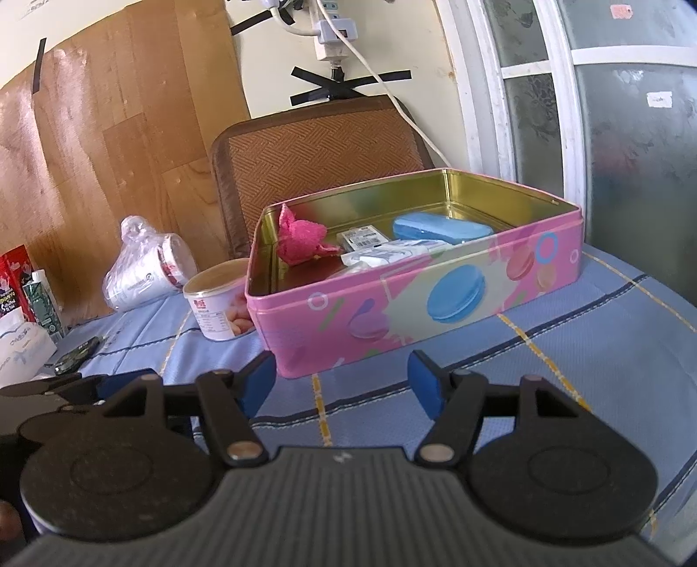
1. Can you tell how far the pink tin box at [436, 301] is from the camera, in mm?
225 mm
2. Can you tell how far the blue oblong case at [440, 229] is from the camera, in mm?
326 mm
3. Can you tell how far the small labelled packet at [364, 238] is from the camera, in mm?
424 mm
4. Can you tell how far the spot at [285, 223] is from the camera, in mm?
414 mm
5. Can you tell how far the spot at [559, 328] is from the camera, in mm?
207 mm
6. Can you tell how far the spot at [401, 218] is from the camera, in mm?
398 mm
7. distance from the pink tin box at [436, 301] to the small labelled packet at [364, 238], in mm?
214 mm
